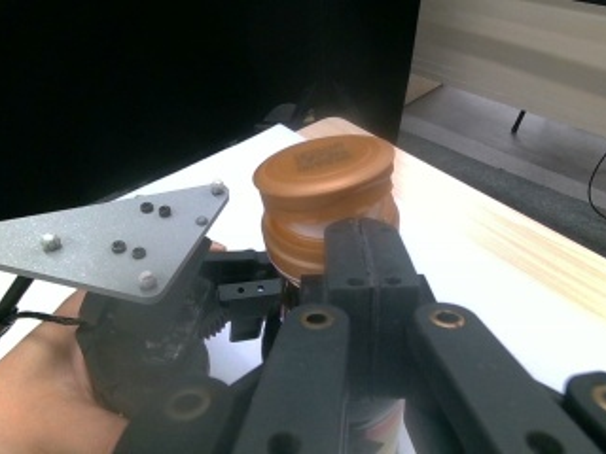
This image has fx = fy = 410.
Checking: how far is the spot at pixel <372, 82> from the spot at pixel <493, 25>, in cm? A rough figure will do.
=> 43 centimeters
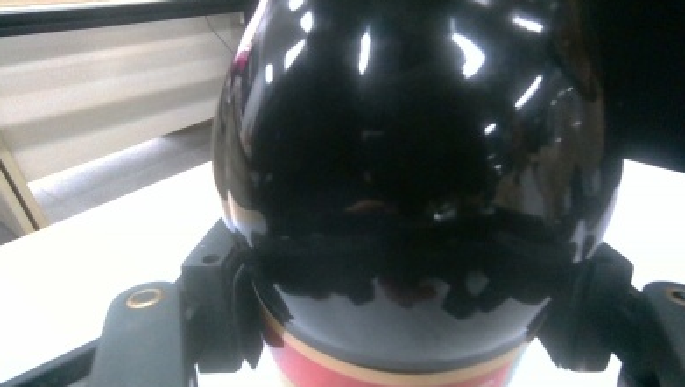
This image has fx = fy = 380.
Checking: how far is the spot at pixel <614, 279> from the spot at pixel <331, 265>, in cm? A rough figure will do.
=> 5 centimeters
